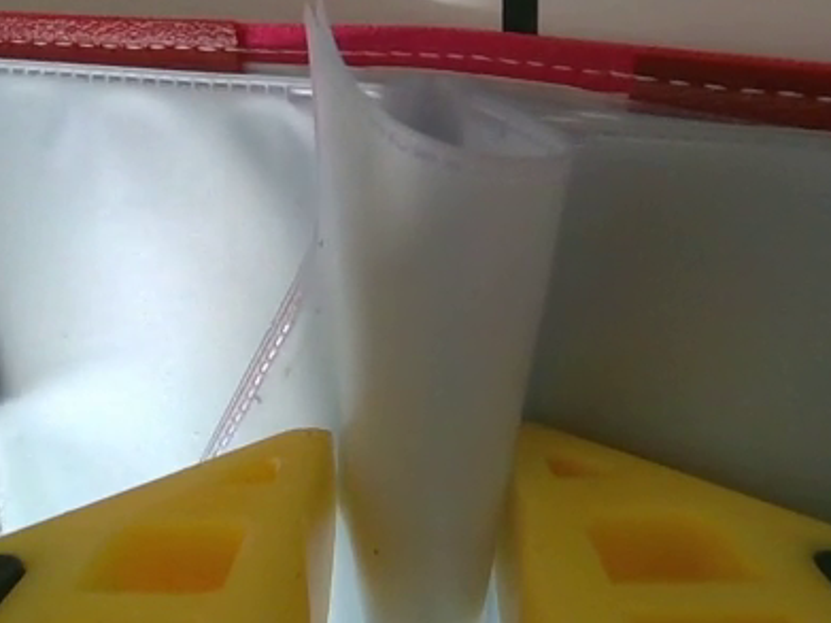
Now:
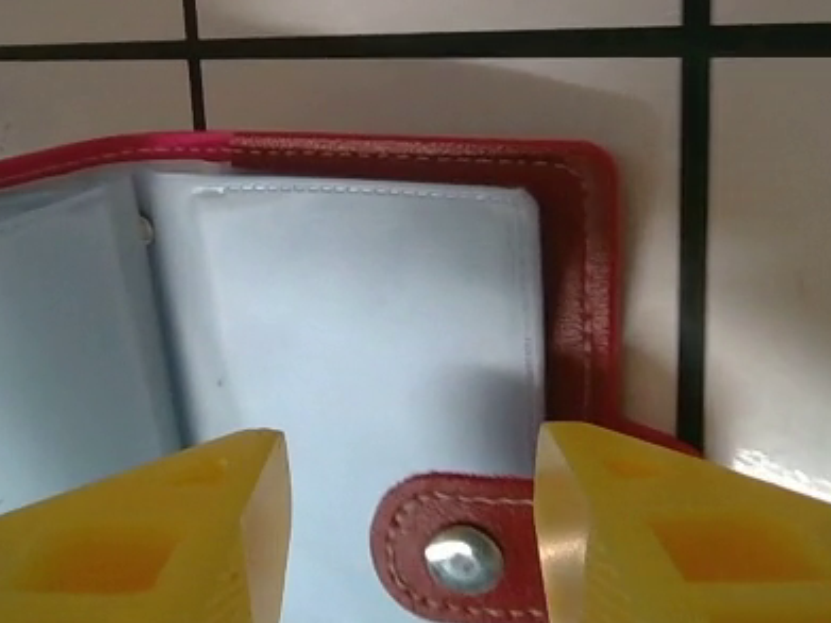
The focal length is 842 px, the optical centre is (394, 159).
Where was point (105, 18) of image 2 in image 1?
out of view
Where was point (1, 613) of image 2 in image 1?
on the gripper
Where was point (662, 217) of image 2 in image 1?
out of view
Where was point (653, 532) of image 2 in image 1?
on the gripper
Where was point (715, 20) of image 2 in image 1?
out of view
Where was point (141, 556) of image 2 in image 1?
on the gripper
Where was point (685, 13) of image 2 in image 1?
out of view
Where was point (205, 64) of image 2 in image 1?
out of view
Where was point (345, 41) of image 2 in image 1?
out of view
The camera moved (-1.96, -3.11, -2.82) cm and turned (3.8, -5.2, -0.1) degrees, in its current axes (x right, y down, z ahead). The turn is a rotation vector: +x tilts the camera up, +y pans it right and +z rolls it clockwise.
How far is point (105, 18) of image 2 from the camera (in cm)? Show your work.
In image 1: out of view, so can't triangulate
Depth by eye: about 18.4 cm
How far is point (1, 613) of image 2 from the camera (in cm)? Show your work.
In image 1: it moves with the camera, so can't triangulate
Depth by eye: about 5.7 cm
